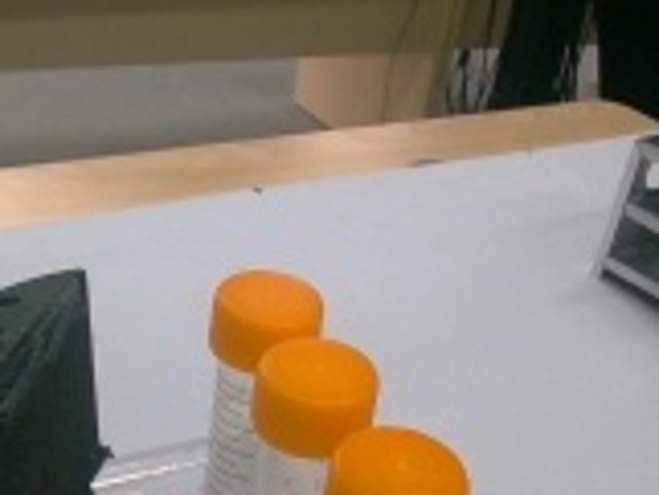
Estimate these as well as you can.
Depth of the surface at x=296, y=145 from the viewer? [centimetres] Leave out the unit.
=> 59.1
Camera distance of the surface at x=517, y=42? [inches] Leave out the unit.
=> 63.6
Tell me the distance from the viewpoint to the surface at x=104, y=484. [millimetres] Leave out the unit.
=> 183
